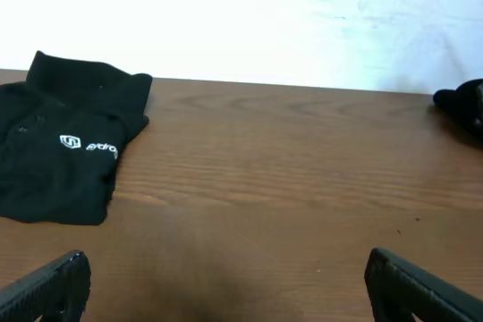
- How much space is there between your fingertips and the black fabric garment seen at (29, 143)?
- I'd put it at 31.9 cm.
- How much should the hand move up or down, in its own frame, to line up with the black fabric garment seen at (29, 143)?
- The gripper should go 5.2 cm down.
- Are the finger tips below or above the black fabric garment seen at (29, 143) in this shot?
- In the shot, the finger tips are below the black fabric garment seen at (29, 143).
